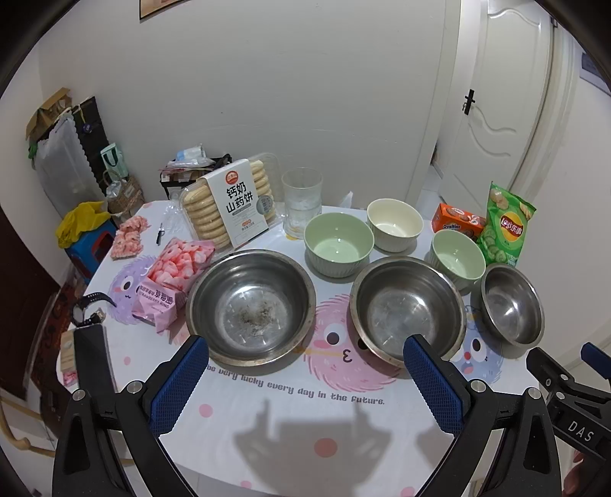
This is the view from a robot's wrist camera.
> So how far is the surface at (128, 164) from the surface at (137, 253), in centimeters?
111.2 centimeters
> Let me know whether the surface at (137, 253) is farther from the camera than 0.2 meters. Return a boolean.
True
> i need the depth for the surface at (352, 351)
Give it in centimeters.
31.9 centimeters
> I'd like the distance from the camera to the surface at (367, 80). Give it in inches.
26.1 inches
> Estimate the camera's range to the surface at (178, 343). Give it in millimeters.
318 millimeters
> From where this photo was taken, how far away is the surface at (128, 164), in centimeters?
102.7 centimeters
